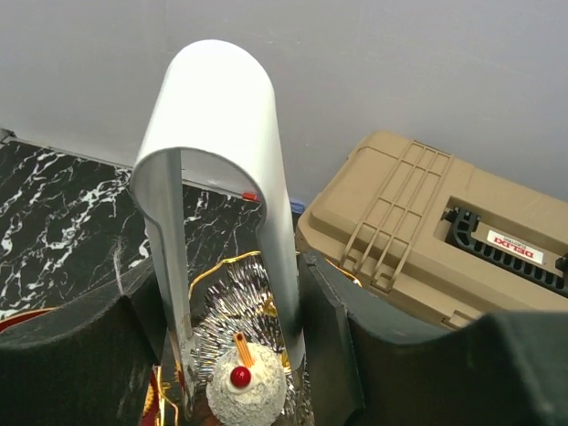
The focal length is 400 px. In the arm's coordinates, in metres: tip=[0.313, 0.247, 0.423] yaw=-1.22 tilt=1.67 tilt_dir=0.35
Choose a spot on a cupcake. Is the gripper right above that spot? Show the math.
Cupcake: pixel (247, 394)
Where the gripper would land: (234, 257)
Offset right in the picture ≈ 0.008 m
Offset up in the picture ≈ 0.000 m
Picture right, in the arm's axes = (cos(yaw), sin(yaw)) = (cos(-1.22), sin(-1.22)) = (0.344, -0.939)
Picture up, in the arm's axes = (-sin(yaw), cos(yaw)) = (0.939, 0.344)
Move = offset right · picture right + offset up · picture up = 0.008 · (0.344, -0.939) + 0.000 · (0.939, 0.344) = (0.003, -0.008) m
Goal = tip + move = (0.313, 0.247) + (0.003, -0.008) = (0.316, 0.239) m
Distance to move = √(0.003² + (-0.008)²) = 0.009 m
Lined up (within 0.02 m)? 0.009 < 0.02, so yes
